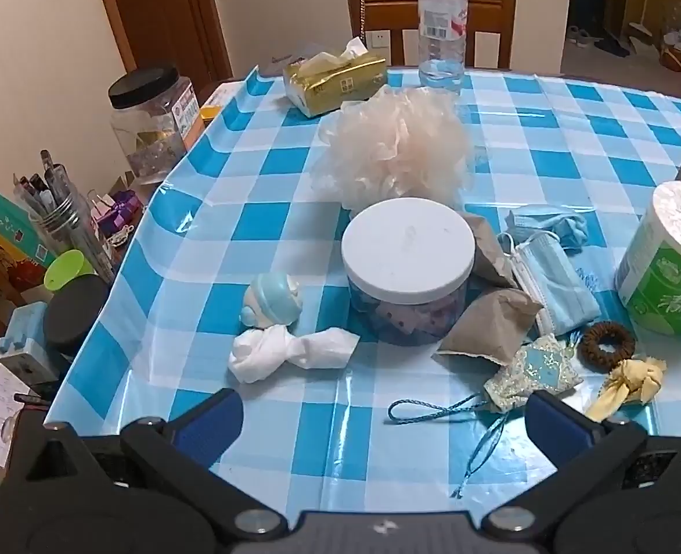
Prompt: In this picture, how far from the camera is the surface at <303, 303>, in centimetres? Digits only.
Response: 37.2

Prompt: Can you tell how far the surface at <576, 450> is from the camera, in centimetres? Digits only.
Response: 9.1

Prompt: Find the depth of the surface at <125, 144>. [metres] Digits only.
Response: 0.479

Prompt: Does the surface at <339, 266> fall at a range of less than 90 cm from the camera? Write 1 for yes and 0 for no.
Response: 1

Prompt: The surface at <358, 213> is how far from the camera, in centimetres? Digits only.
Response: 35.6

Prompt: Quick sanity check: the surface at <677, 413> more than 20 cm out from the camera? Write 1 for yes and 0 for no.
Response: 1

